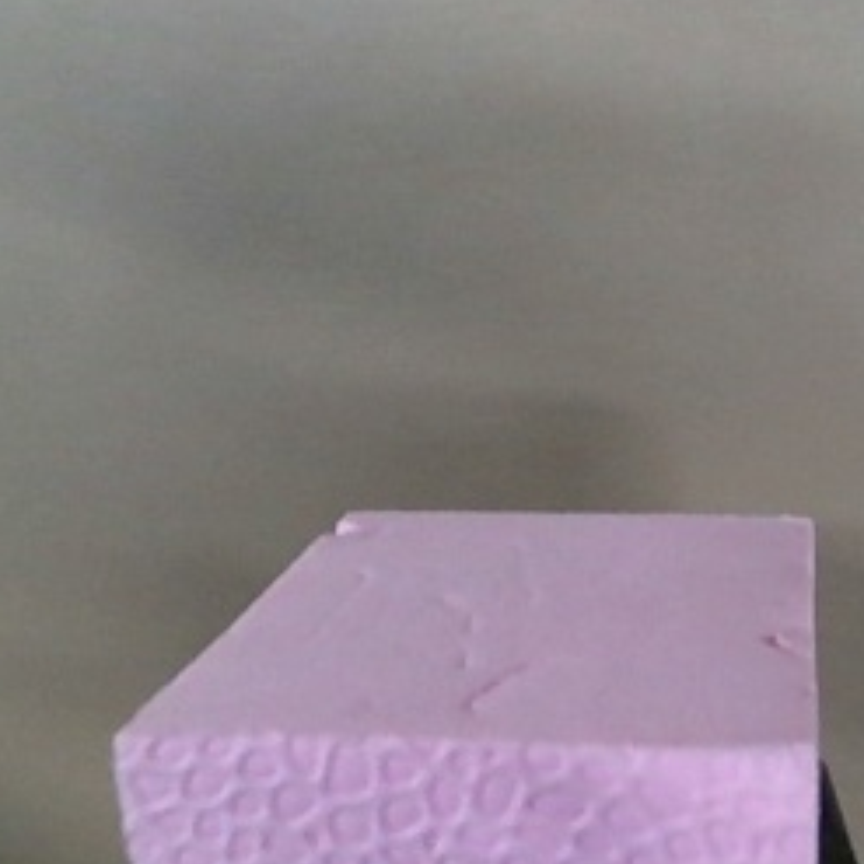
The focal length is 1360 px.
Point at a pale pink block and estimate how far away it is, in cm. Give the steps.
Position in the image: (491, 760)
Endpoints: (119, 779), (815, 793)
Size in pixels = √((815 − 119)² + (793 − 779)²) = 696 px
Physical size ≈ 5.8 cm
Depth = focal length × physical size / size in pixels = 1360 × 5.8 / 696 = 11.3 cm
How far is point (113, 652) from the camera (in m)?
0.266
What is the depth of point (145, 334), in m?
0.254
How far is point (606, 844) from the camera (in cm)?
11.0
